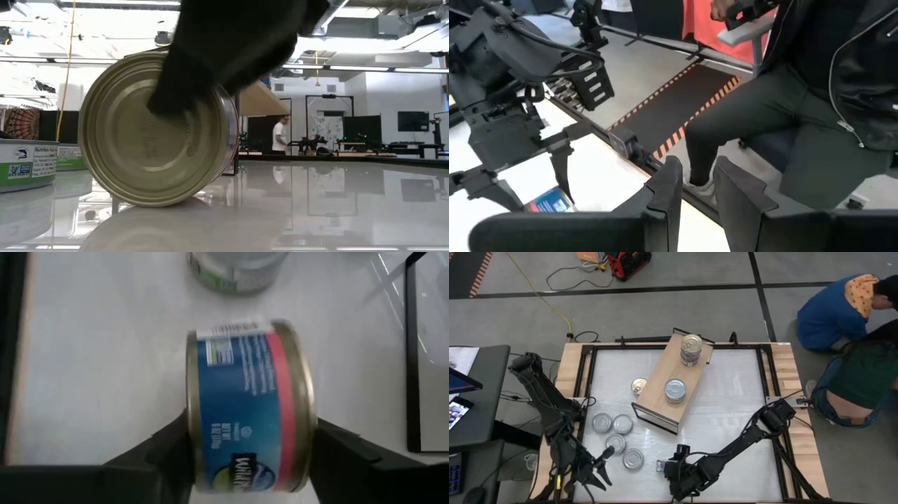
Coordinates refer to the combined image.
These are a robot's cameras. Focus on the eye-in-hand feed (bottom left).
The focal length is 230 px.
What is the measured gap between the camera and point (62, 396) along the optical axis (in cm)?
15.6

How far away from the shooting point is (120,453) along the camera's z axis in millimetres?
149

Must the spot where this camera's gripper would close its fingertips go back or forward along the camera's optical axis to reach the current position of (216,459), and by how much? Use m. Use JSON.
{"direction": "back", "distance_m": 0.029}

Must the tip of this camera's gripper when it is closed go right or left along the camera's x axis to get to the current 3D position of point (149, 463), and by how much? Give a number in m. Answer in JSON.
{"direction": "left", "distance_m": 0.031}

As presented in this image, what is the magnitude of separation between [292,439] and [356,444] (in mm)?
20

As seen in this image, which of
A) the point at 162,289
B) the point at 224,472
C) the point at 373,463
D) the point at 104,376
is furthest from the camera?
the point at 162,289

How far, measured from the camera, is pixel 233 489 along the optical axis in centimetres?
8.9

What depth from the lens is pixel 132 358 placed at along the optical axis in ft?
0.56

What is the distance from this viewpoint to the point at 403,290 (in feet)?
0.77

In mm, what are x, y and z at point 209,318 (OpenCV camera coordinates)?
(-15, -51, 192)

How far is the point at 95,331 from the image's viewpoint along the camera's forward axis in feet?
0.57

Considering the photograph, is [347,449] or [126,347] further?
[126,347]

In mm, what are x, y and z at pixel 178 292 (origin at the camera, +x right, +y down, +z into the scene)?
(-43, -75, 196)

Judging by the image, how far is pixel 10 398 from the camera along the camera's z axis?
0.15 meters

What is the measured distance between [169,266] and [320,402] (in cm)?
17.6

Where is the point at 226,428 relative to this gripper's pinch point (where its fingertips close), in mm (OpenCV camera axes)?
(-11, -2, -32)

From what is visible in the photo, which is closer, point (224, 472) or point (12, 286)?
point (224, 472)

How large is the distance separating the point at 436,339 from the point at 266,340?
0.23 meters

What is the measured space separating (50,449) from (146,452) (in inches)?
4.84

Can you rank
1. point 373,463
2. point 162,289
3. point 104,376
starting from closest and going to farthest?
1. point 373,463
2. point 104,376
3. point 162,289

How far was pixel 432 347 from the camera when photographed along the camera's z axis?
21.4 centimetres

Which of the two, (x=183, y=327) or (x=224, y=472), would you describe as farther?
(x=183, y=327)

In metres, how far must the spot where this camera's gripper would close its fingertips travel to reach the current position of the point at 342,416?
0.11

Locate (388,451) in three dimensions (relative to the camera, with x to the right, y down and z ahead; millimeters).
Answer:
(47, 21, 65)

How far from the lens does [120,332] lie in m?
0.18

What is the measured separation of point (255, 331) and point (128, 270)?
0.16 meters

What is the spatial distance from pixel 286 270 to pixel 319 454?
0.20m
